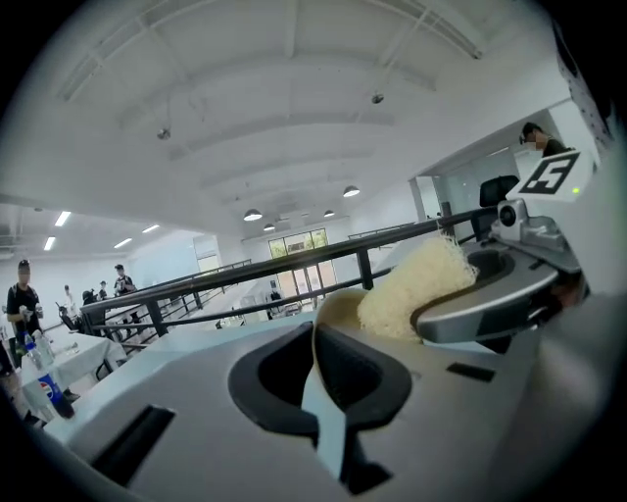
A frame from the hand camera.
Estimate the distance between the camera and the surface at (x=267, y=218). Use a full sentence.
From where the picture was taken, the surface at (x=267, y=218) is about 7.05 meters away.
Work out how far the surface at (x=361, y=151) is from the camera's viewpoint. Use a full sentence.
The surface at (x=361, y=151) lies at roughly 4.21 meters from the camera.
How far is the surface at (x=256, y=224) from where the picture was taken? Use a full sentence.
Seen from the camera, the surface at (x=256, y=224) lies at a depth of 7.07 meters.
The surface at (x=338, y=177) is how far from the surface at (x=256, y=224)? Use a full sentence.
In the real scene, the surface at (x=256, y=224) and the surface at (x=338, y=177) are separated by 4.43 meters, point to point.
